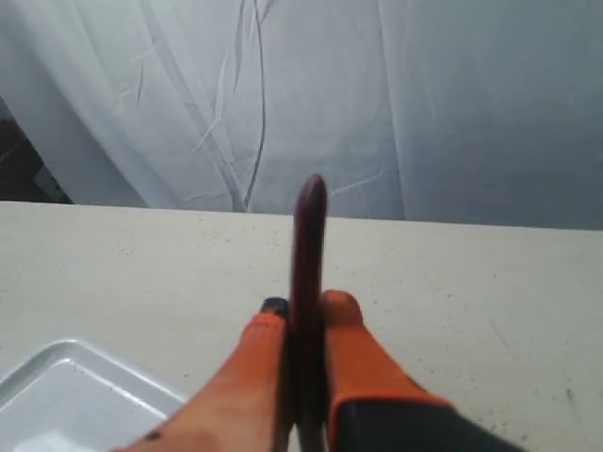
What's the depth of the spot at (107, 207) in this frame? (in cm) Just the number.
63.3
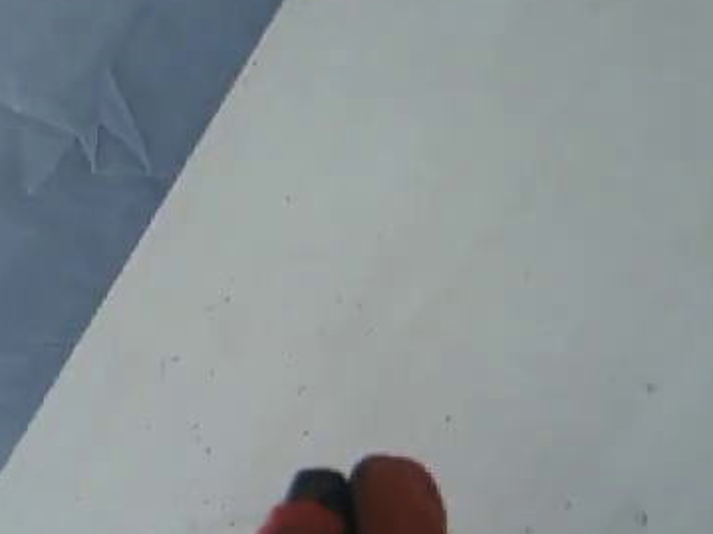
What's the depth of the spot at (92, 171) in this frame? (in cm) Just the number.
61.0
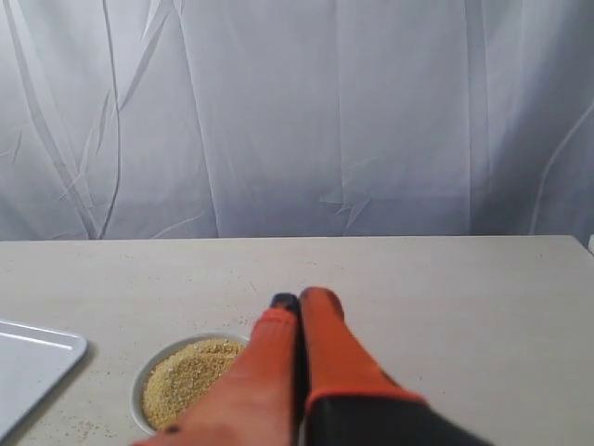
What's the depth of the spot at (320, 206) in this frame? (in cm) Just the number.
84.7
